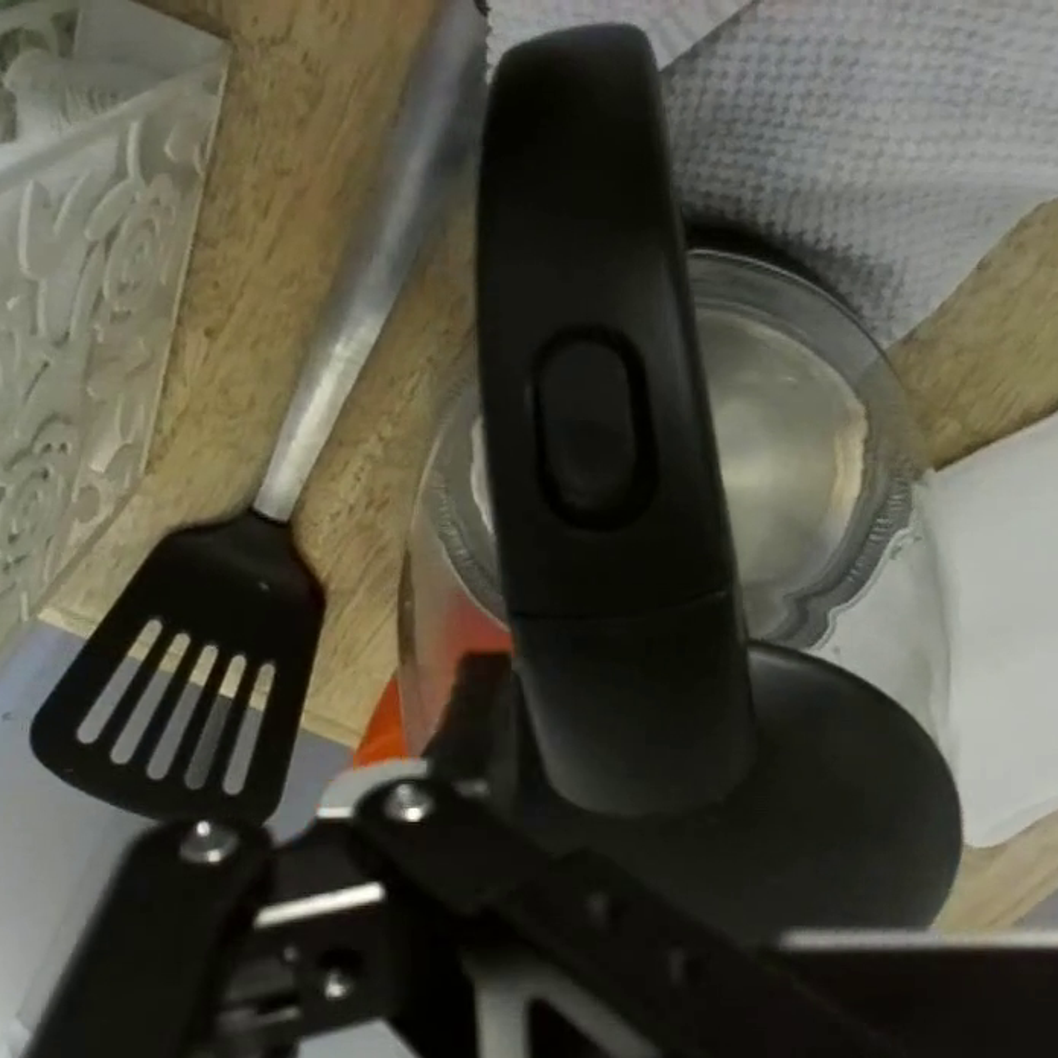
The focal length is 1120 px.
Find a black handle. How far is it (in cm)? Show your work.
Position in the image: (606, 492)
Edge pixels: (486, 442), (707, 406)
Apparent size = sqrt((707 - 486)^2 + (442 - 406)^2) = 224 px
Real size: about 3.5 cm
Distance from the camera = focal length * real size / apparent size = 1120 * 3.5 / 224 = 17.5 cm
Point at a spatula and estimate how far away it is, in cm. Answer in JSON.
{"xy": [174, 751], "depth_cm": 40.3}
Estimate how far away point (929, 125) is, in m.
0.279
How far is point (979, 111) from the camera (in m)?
0.278
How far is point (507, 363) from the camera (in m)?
0.177
